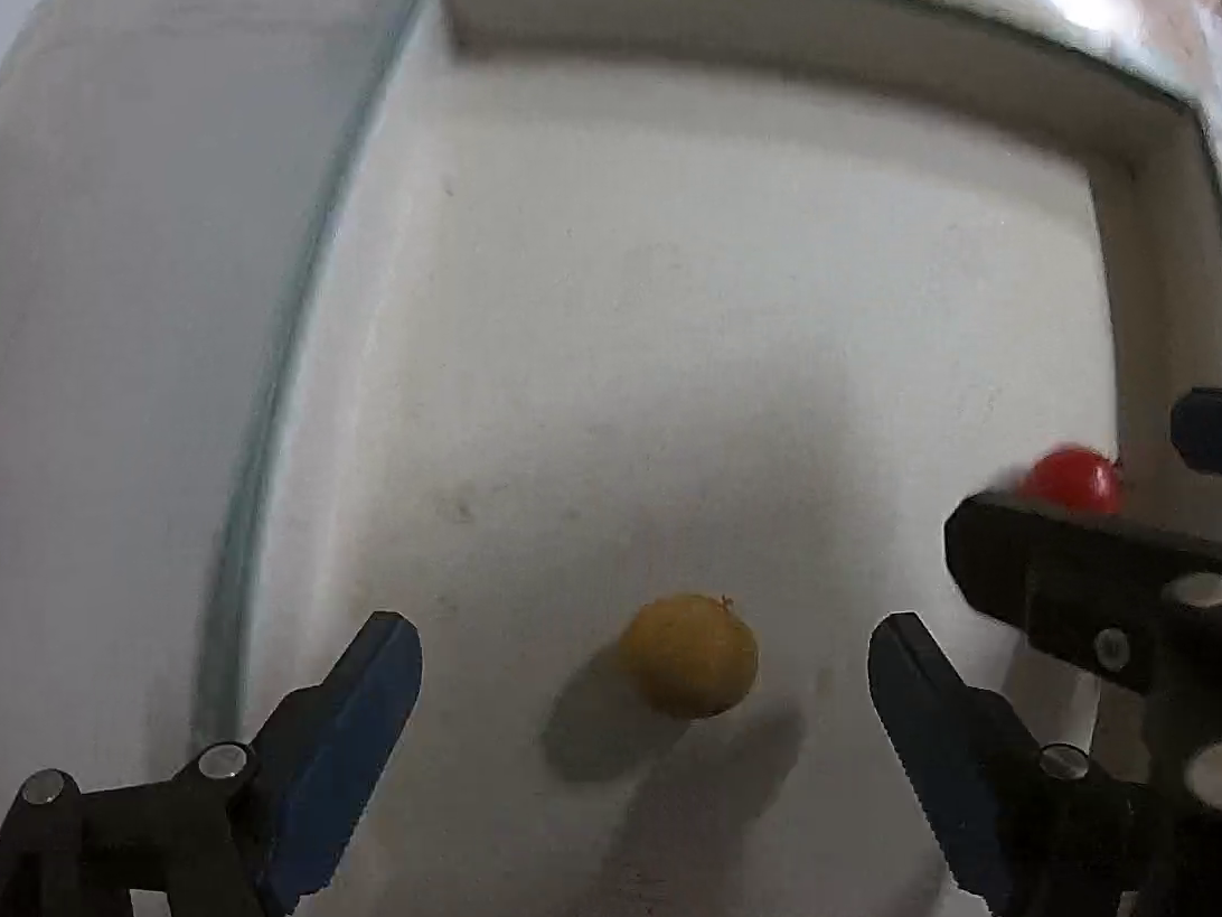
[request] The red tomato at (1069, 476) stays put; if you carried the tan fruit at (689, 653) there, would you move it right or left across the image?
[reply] right
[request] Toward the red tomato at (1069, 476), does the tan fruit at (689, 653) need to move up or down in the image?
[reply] up
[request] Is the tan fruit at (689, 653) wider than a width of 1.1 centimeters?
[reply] yes
